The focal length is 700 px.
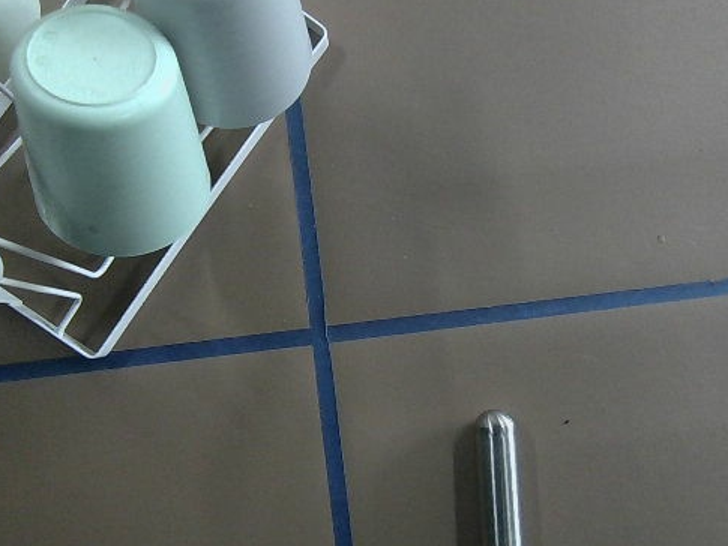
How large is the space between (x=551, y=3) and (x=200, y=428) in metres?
0.320

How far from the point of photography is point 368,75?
0.411m

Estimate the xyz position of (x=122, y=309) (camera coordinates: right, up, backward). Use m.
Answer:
(-0.136, -0.021, -0.399)

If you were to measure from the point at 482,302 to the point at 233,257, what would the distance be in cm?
14.5

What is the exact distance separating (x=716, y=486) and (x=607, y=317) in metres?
0.117

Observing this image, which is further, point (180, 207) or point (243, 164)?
point (243, 164)

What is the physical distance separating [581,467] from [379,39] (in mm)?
275

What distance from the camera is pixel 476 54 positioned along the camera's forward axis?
0.412 m

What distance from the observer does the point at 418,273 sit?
1.319 feet

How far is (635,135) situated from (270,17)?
0.238 m

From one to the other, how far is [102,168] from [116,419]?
0.596ft

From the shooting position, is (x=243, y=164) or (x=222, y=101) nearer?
(x=222, y=101)

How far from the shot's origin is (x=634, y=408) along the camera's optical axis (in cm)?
39.7

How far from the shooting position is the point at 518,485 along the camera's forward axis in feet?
1.254

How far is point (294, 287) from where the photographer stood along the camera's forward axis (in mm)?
401

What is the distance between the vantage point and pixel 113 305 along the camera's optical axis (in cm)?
39.9

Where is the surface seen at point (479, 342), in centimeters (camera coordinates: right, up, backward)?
(6.7, -4.0, -39.9)

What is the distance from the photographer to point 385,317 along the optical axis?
1.313 feet

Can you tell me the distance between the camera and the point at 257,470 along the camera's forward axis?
0.393 metres

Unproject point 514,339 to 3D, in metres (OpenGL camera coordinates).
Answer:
(0.087, -0.039, -0.399)
